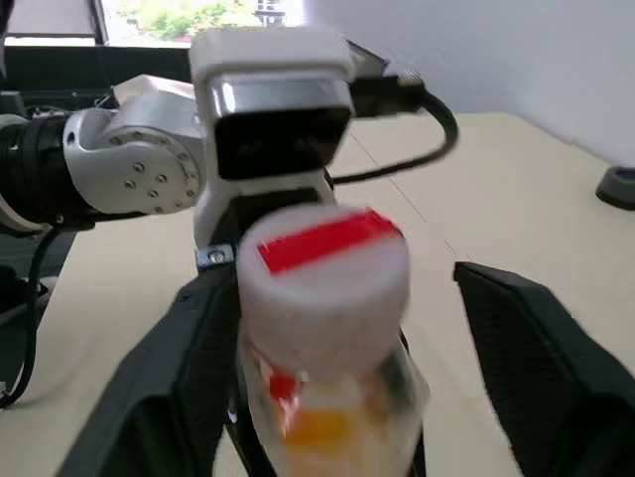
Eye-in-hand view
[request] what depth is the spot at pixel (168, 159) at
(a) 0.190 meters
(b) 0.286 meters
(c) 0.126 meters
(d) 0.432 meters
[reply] a
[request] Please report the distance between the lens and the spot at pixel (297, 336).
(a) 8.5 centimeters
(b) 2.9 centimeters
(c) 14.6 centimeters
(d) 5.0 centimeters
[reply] a
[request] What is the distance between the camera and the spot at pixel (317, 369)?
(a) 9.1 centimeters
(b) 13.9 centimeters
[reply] a
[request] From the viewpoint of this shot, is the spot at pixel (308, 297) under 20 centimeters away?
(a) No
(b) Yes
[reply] b
